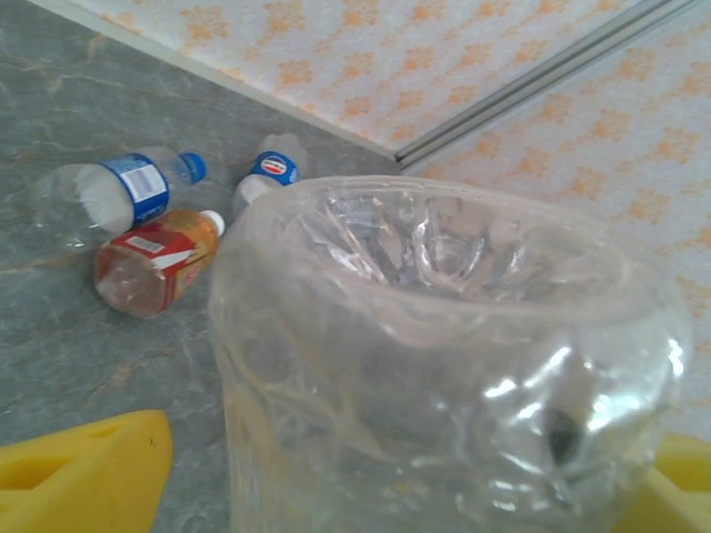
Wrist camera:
> To move the blue cap at 196,166 to the centre of the picture, should it be slid left or right?
A) right
B) left
A
> Dragging the white cap at 213,215 to the right in the image: away from the centre or toward the centre?
A) away from the centre
B) toward the centre
B
> Is the blue cap at 196,166 lost if only the right half of the frame is kept?
A) no
B) yes
B
> If the gripper's shell got scuffed by the white cap at 213,215, which side, right or left in the camera's view, would the scuff least likely be on?
A) right
B) left
A
